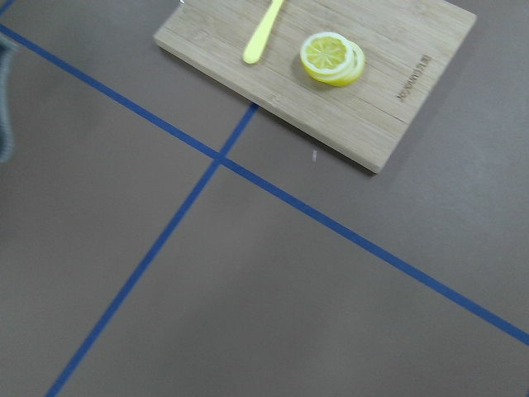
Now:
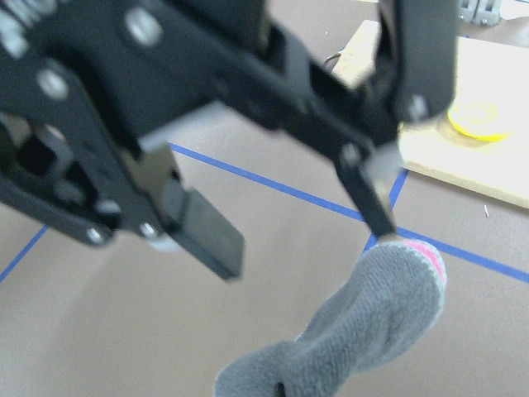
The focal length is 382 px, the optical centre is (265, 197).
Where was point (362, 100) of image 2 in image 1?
moved
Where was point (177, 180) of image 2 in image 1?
out of view
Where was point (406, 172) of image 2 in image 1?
[255, 107]
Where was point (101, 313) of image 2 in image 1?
out of view
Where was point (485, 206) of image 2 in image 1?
[315, 151]
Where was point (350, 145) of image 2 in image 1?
out of view
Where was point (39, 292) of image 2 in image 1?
out of view
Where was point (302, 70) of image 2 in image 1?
moved
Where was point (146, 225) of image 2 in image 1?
out of view
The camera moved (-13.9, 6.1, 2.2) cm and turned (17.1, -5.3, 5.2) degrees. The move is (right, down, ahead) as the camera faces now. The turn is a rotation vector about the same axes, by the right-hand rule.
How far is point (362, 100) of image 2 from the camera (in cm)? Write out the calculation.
Match in image 1: it moved, so can't triangulate
Depth ≈ 10.4 cm
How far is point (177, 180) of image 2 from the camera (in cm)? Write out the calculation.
Match in image 1: out of view, so can't triangulate
Depth ≈ 14.4 cm
